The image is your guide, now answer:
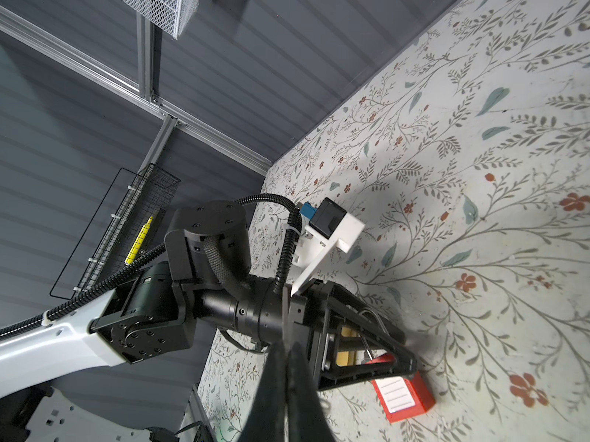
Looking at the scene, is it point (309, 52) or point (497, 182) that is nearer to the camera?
point (497, 182)

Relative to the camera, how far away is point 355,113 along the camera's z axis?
51.2 cm

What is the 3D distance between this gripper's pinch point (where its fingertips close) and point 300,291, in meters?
0.127

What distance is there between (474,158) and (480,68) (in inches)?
4.53

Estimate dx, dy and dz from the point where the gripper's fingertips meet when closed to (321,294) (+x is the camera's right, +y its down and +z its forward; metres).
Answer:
(0.026, 0.011, 0.120)

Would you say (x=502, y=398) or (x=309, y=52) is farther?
(x=309, y=52)

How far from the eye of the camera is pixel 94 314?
0.230 meters

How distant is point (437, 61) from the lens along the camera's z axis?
1.177ft

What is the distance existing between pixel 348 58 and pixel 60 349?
24.69 inches

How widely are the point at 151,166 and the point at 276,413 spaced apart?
860 mm

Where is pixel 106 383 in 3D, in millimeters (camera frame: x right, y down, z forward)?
(-505, 407, 656)

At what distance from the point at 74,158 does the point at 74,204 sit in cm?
12.8

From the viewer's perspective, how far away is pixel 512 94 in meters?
0.248

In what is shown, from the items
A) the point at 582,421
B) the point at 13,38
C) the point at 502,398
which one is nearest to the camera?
the point at 582,421

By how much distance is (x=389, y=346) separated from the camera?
20.2cm

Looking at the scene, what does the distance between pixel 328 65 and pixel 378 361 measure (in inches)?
21.92

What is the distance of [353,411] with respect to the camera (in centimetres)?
27.0

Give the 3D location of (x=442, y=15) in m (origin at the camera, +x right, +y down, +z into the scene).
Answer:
(0.233, -0.305, 0.393)

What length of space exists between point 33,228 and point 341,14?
867 mm

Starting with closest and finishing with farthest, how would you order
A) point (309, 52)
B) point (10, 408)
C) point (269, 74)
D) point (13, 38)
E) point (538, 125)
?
point (538, 125) → point (10, 408) → point (309, 52) → point (269, 74) → point (13, 38)

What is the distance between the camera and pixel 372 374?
200mm

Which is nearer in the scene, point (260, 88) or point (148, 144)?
point (260, 88)

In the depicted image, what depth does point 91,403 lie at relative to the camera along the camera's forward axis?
0.637m

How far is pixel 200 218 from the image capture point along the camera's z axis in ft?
0.699

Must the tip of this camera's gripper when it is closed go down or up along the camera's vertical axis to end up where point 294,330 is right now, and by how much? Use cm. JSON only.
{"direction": "down", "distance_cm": 3.4}

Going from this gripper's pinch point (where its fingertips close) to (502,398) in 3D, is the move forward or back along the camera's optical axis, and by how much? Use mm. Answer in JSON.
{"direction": "forward", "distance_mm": 83}

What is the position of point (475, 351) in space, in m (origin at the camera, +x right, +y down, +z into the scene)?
(0.141, 0.096, 0.201)
